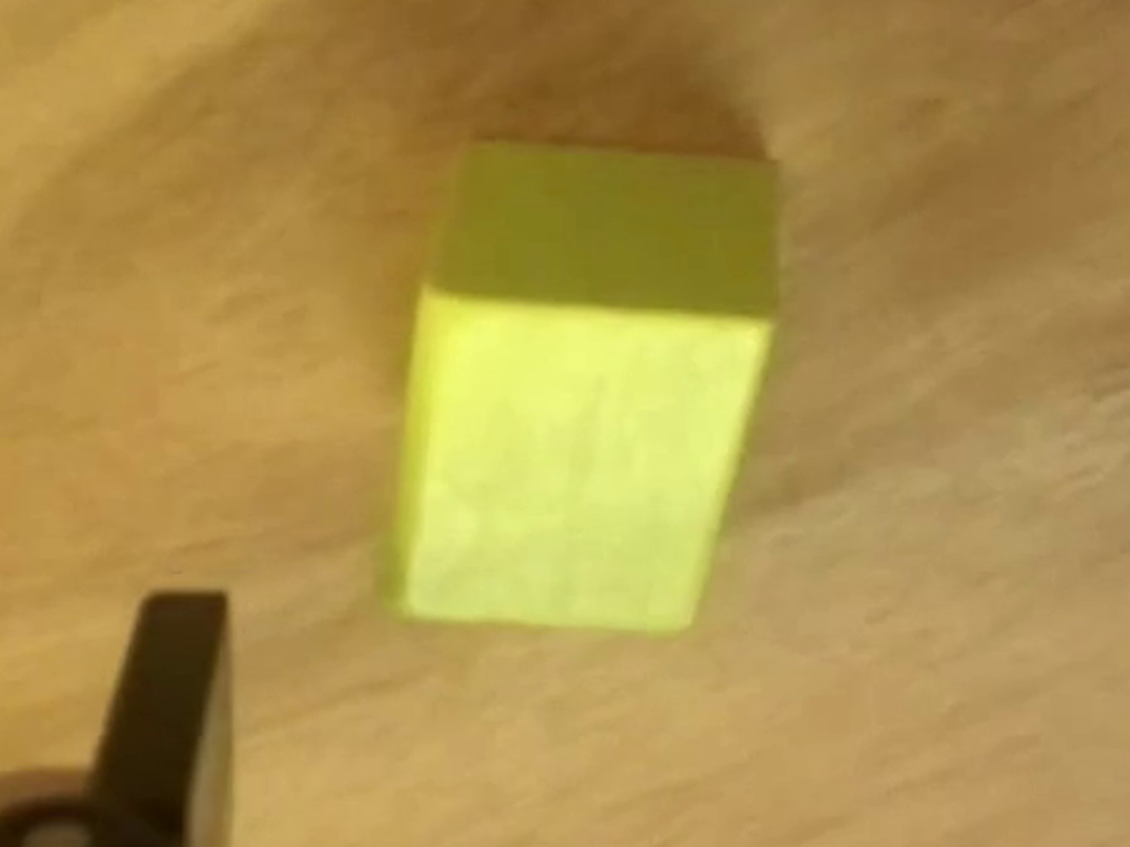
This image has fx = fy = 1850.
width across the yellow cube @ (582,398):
29 mm.
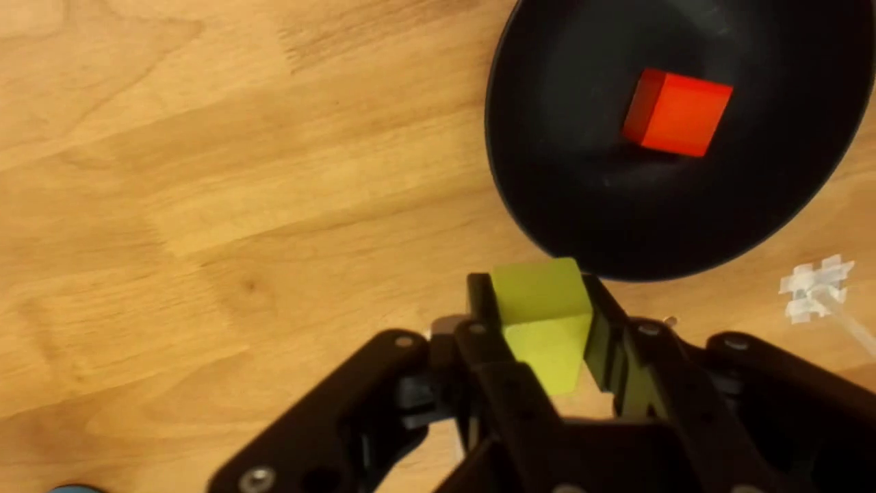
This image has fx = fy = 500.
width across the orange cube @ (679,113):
44 mm.
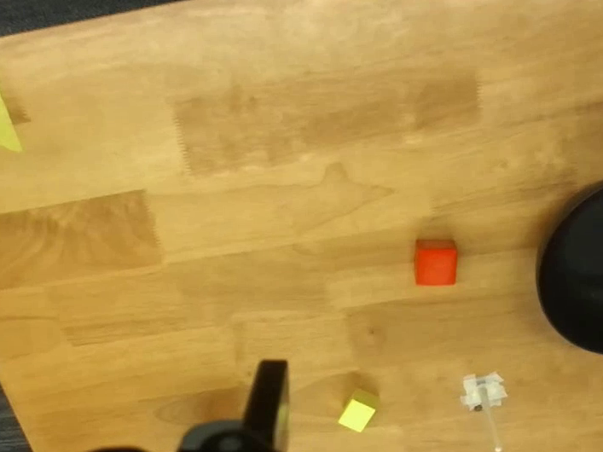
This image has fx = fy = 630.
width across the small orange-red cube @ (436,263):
40 mm.
